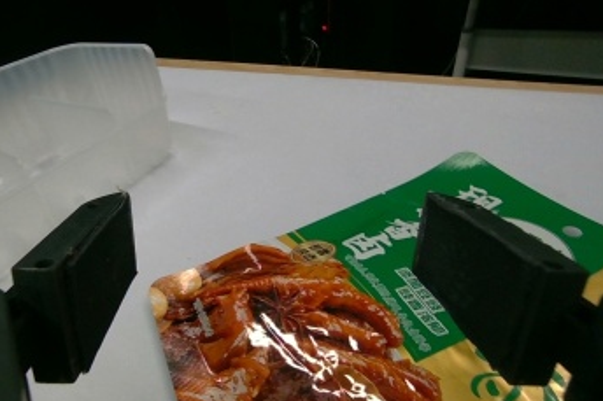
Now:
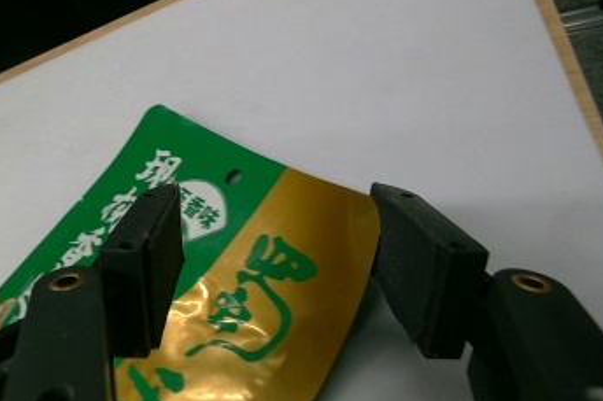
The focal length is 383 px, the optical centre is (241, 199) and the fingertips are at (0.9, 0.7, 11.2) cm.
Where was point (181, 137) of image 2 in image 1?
[499, 184]
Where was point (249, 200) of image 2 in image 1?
[598, 253]
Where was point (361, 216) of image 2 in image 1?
out of view
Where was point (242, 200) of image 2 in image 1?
[589, 251]
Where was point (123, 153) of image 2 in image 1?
[428, 174]
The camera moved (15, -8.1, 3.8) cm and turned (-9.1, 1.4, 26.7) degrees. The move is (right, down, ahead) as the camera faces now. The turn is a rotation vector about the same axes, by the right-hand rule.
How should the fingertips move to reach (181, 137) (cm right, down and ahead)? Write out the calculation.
Match in image 1: (499, 184)
Lens distortion: small
Corrected for the turn = (499, 184) rotated by (9.1, -1.4, -26.7) degrees = (448, 8)
Parallax in x = 448 - 181 = 267 px
Pixels from centre = 448 - 241 = 207 px
Depth = (focal length * move right - pixels from centre * move ahead) / parallax = (383 * 15 - 207 * 3.8) / 267 = (5745 - 786.6) / 267 = 4958.4 / 267 = 18.6 cm
Right of the camera = (x - centre x) * depth / focal length = (181 - 241) * 18.6 / 383 = -2.9 cm
Down from the camera = (y - centre y) * depth / focal length = (137 - 199) * 18.6 / 383 = -3.0 cm
From the fingertips = (right, down, depth) - fingertips = (-2.9, -3.0, 18.6) - (0.9, 0.7, 11.2) = (-3.8, -3.7, 7.4) cm
Between the fingers? no
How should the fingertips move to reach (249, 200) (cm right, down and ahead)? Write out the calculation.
Match in image 1: (598, 253)
Lens distortion: small
Corrected for the turn = (598, 253) rotated by (9.1, -1.4, -26.7) degrees = (562, 30)
Parallax in x = 562 - 249 = 313 px
Pixels from centre = 562 - 241 = 321 px
Depth = (focal length * move right - pixels from centre * move ahead) / parallax = (383 * 15 - 321 * 3.8) / 313 = (5745 - 1219.8) / 313 = 4525.2 / 313 = 14.5 cm
Right of the camera = (x - centre x) * depth / focal length = (249 - 241) * 14.5 / 383 = 0.3 cm
Down from the camera = (y - centre y) * depth / focal length = (200 - 199) * 14.5 / 383 = 0.0 cm
From the fingertips = (right, down, depth) - fingertips = (0.3, 0.0, 14.5) - (0.9, 0.7, 11.2) = (-0.6, -0.7, 3.3) cm
Between the fingers? no
